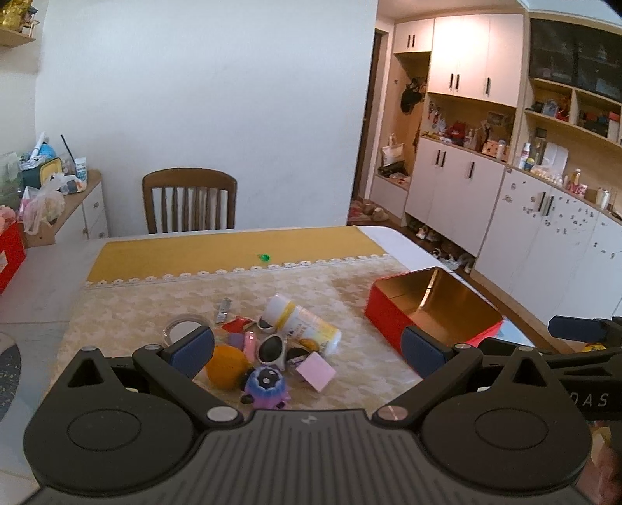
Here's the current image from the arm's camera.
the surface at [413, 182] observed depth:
265.4 cm
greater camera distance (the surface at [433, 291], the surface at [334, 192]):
the surface at [334, 192]
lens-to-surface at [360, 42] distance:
115.3 cm
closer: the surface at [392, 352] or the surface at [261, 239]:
the surface at [392, 352]
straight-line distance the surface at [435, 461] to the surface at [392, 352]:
39.8 cm
